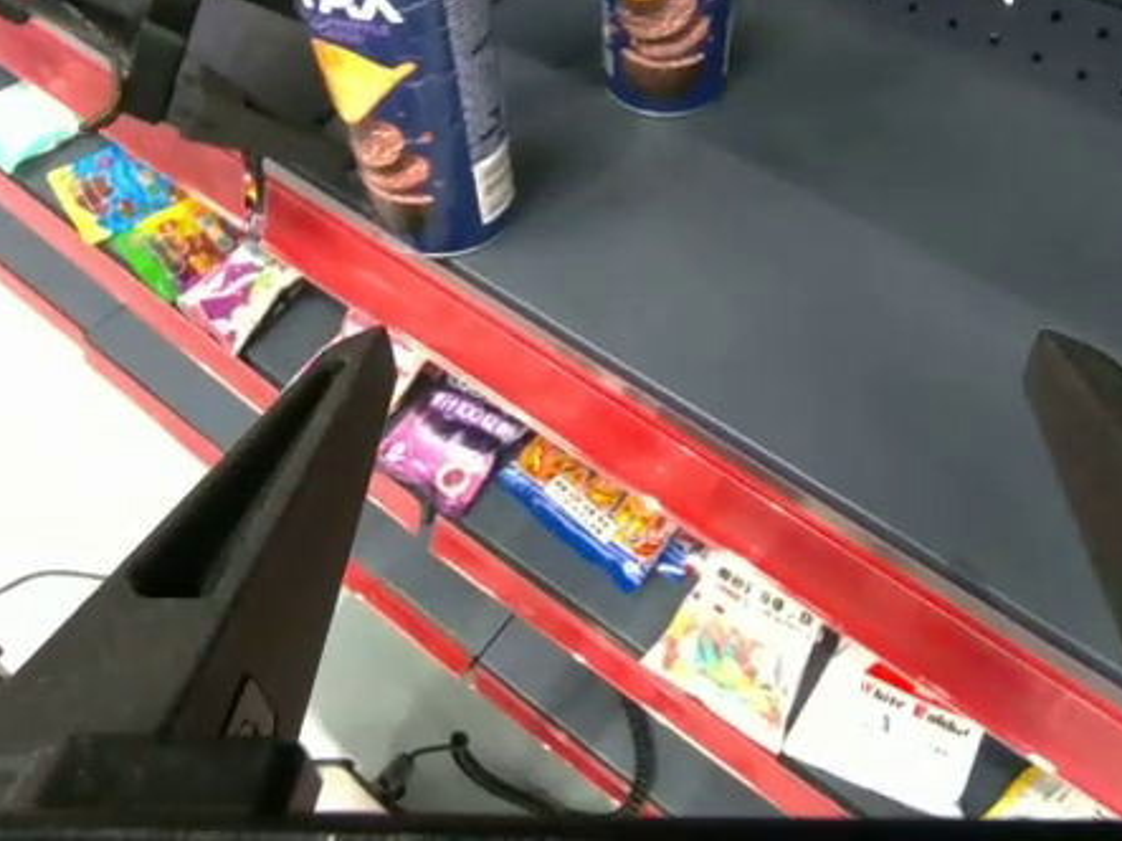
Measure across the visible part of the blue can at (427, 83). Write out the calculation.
Actual size: about 6.0 cm
Endpoints: (333, 96), (496, 74)
Size in the image = sqrt((496 - 333)^2 + (96 - 74)^2) = 164 px
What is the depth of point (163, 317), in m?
0.895
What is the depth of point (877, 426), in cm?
32.9
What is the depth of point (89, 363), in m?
1.341
